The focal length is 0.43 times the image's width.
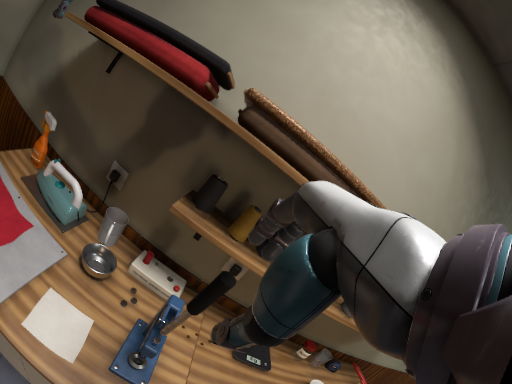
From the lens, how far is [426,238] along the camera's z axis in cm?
6.1

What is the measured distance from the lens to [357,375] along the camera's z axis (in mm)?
865

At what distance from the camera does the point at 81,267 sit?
49.4cm

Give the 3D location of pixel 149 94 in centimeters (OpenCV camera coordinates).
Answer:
(-38.4, -35.1, 67.7)

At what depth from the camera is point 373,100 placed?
2.263 ft

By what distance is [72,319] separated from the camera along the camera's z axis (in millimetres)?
346

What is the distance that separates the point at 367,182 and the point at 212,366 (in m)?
0.83

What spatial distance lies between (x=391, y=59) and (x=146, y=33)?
0.87 m

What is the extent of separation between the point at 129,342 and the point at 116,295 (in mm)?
167

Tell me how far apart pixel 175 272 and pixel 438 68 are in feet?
4.82

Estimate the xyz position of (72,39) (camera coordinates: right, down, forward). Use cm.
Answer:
(-86.4, -71.8, 59.6)

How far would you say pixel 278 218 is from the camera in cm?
20.0

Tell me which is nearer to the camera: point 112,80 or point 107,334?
point 107,334

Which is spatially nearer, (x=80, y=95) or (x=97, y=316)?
(x=97, y=316)

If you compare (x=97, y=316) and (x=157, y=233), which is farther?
(x=157, y=233)

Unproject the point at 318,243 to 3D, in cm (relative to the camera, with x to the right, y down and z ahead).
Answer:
(2.8, 2.3, 9.4)

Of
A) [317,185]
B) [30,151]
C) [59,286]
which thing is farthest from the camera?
[30,151]

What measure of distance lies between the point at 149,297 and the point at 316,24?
1129 millimetres

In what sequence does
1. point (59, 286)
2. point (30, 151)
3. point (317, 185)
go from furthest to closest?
point (30, 151) > point (59, 286) > point (317, 185)

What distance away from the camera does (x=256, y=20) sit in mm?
628

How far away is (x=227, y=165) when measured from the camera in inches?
28.87

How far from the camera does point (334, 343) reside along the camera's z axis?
36.20 inches

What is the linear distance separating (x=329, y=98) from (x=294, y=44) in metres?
0.23
